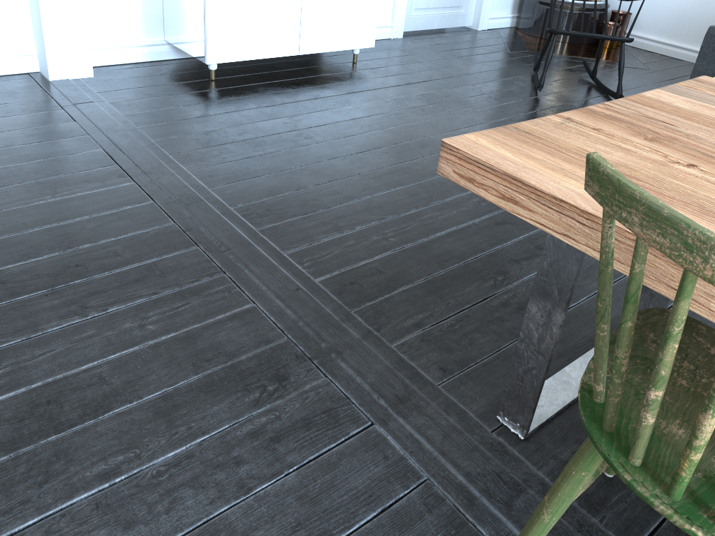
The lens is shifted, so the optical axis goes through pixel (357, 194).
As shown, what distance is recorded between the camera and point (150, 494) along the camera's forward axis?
3.90 feet

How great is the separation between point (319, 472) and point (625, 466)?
667 mm

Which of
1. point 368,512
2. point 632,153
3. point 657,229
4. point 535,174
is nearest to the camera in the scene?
point 657,229

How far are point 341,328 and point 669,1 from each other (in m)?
4.85

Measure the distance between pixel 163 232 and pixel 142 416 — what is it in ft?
2.57

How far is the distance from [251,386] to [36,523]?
19.5 inches

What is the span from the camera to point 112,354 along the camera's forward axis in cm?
150

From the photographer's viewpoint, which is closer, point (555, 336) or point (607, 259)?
point (607, 259)

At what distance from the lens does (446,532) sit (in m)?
1.18

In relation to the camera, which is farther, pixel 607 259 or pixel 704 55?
pixel 704 55

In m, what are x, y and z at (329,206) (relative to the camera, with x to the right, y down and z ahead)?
(-0.11, 0.05, 2.29)

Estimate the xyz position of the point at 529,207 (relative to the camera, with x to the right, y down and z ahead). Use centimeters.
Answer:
(26, 2, 92)

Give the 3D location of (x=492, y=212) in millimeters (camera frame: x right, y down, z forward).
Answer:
(522, 69, 2374)

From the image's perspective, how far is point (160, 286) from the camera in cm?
176

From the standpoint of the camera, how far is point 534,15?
5.42m

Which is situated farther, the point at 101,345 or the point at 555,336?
the point at 101,345

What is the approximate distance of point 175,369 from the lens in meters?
1.48

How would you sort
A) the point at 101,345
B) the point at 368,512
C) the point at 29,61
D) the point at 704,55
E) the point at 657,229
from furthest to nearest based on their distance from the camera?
the point at 704,55 > the point at 29,61 > the point at 101,345 > the point at 368,512 > the point at 657,229

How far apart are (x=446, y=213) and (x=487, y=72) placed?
2.17 metres

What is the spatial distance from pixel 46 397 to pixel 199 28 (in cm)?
237

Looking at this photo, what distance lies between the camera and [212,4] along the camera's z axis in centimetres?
321

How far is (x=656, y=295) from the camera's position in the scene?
1707mm

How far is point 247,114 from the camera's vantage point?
3.06 metres
